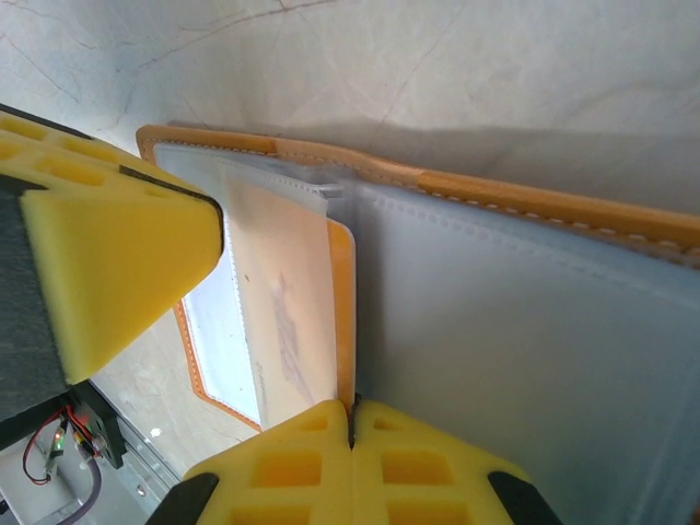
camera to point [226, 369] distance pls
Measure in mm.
154 millimetres.
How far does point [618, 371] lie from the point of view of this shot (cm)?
6.4 centimetres.
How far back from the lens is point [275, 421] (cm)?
13.8 centimetres.
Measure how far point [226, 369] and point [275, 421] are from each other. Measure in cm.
2.9 centimetres.
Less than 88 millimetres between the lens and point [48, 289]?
Yes.
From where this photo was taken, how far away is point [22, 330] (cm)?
6.7 centimetres.
